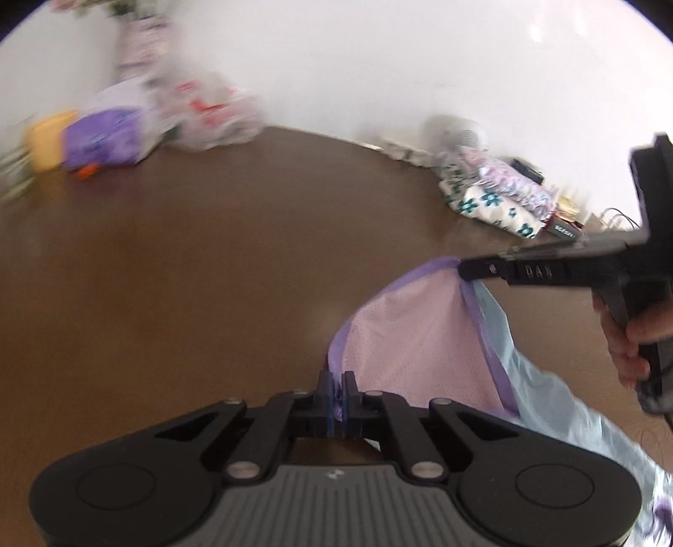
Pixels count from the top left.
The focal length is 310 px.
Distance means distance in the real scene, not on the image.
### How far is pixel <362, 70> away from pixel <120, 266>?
I'd say 559 millimeters.

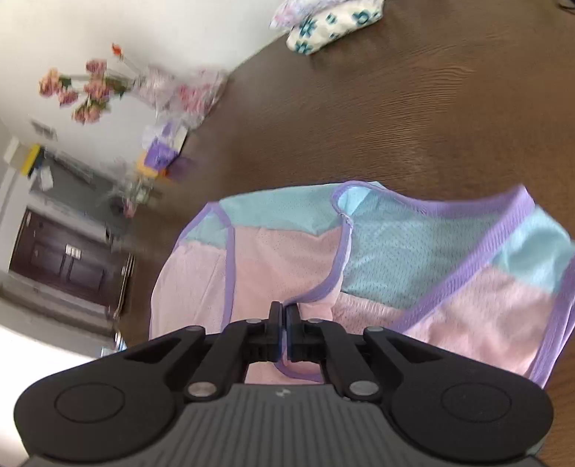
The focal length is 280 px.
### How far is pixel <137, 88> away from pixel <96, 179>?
I'd say 2635 millimeters.

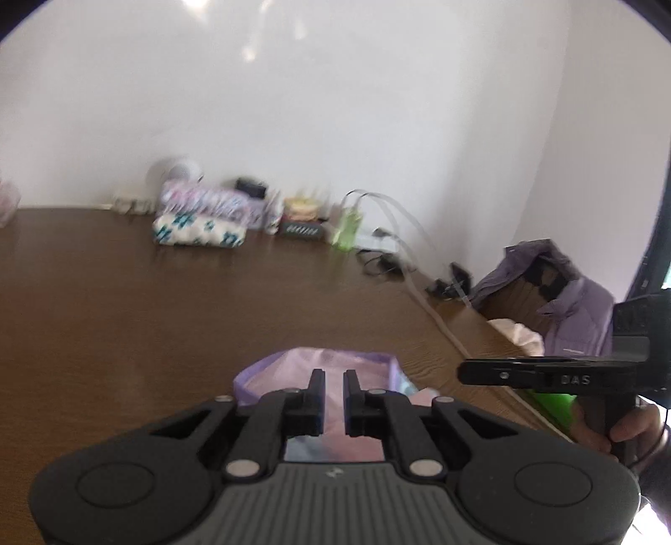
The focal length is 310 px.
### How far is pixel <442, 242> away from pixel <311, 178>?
I'd say 550 millimeters.

